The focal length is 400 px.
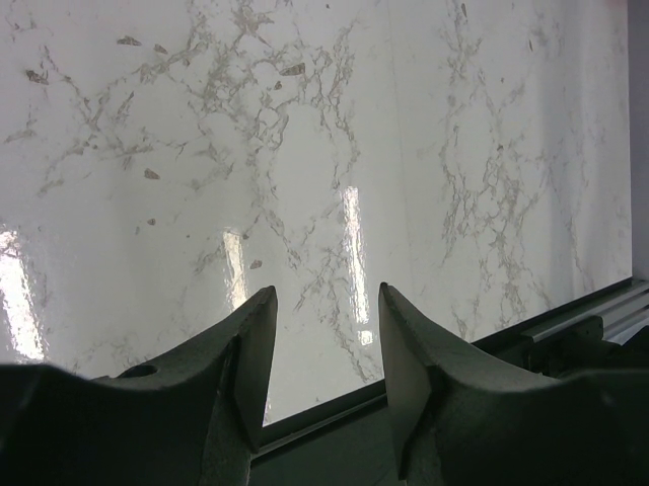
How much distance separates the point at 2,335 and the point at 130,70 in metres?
0.19

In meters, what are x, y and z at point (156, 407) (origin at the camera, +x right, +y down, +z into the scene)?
(-0.021, 0.020, 0.048)

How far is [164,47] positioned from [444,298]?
358 mm

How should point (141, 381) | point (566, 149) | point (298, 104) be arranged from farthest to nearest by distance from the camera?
point (566, 149) → point (298, 104) → point (141, 381)

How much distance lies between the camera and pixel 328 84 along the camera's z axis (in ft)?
1.16

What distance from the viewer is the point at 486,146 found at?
1.544 feet

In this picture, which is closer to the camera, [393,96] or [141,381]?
[141,381]

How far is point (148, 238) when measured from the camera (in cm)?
28.3

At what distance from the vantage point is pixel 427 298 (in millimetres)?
431

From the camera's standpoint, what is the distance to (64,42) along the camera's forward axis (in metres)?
0.25

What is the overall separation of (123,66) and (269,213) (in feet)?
0.48

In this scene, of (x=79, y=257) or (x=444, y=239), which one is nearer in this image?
(x=79, y=257)

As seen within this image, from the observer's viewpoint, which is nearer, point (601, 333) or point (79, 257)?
point (79, 257)

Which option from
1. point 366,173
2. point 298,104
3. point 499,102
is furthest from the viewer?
point 499,102

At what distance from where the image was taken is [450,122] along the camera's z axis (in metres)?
0.44

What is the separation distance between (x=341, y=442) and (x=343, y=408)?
32mm

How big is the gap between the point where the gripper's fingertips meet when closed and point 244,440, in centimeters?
6.5

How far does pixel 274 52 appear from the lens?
0.33 metres

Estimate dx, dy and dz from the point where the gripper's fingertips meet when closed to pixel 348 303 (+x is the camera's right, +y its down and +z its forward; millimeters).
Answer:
(19, 37, 228)

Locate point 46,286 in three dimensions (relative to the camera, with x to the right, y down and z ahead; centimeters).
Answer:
(-18.3, 2.7, 25.3)

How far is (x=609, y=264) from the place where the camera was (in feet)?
2.12

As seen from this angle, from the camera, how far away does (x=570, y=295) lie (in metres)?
0.59

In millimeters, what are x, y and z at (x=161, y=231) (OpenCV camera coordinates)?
(-122, -10, 288)

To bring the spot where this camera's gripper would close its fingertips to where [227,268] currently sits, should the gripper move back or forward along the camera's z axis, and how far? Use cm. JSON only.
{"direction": "forward", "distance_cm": 16.5}

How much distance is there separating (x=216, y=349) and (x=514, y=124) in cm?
51.6

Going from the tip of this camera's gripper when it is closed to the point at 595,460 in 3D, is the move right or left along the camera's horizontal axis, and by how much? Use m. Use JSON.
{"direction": "right", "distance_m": 0.024}

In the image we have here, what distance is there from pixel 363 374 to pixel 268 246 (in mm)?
162
